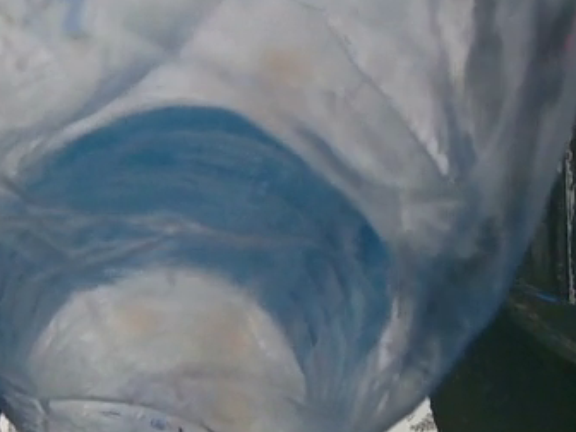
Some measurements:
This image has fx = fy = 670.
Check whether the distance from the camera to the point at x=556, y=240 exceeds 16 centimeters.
Yes.
